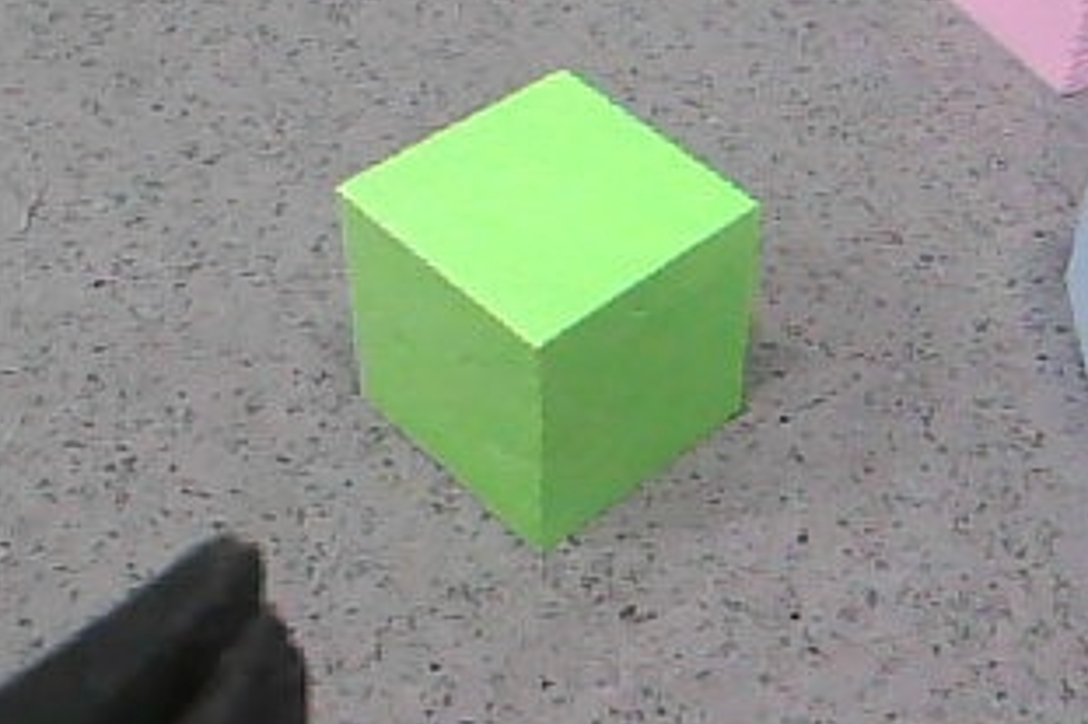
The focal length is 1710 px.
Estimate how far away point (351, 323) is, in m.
0.399
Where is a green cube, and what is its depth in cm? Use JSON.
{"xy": [554, 271], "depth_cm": 32.7}
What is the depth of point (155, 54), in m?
0.468
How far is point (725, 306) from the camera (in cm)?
35.6
